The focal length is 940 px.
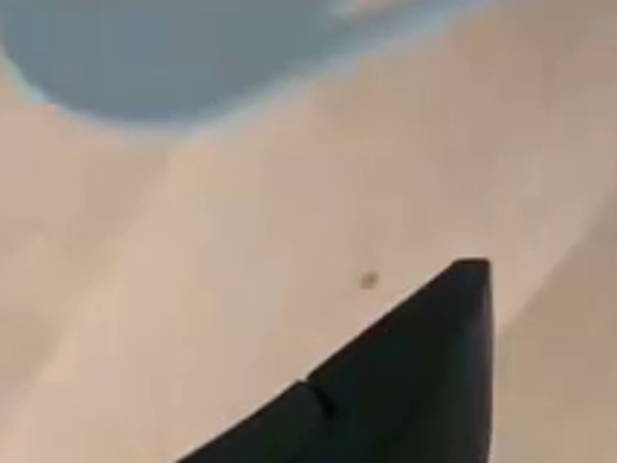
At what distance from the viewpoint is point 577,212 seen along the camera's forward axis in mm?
224

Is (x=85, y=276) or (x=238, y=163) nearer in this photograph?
(x=238, y=163)

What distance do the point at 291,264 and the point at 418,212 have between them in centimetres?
3.5

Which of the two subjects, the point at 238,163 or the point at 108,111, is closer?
the point at 108,111

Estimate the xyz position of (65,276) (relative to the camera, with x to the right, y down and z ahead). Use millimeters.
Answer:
(-57, 10, 253)

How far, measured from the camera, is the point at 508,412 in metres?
0.257

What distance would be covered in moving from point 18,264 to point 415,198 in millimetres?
97

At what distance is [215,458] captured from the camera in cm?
6.8

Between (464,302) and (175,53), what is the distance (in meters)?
0.072

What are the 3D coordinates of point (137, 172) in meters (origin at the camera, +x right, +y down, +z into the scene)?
(-0.038, -0.014, 0.234)

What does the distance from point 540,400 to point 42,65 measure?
0.540 ft

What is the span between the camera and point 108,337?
26.1 cm

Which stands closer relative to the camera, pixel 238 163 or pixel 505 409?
pixel 238 163

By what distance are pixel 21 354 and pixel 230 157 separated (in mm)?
81

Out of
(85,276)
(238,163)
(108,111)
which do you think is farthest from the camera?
(85,276)

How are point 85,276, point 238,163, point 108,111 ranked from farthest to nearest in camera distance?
point 85,276, point 238,163, point 108,111

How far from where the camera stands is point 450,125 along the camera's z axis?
218mm

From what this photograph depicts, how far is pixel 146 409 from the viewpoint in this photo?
0.274 metres

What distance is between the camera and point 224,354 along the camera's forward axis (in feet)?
0.854

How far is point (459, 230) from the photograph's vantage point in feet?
0.760

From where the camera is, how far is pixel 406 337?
0.279ft

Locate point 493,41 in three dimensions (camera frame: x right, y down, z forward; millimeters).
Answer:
(41, -42, 205)

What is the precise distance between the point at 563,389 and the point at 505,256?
45 mm
